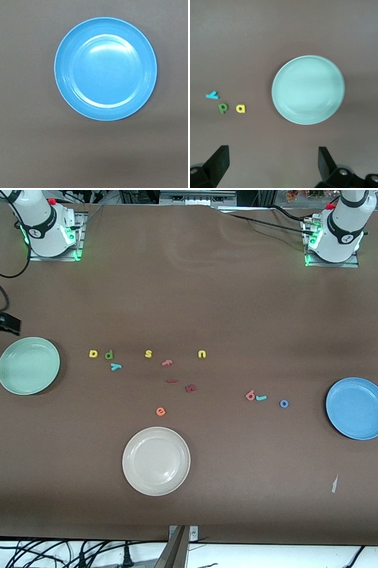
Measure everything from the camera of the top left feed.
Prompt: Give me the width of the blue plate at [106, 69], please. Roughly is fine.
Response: 20 cm.

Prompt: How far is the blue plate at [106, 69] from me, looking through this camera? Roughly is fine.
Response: 57 cm.

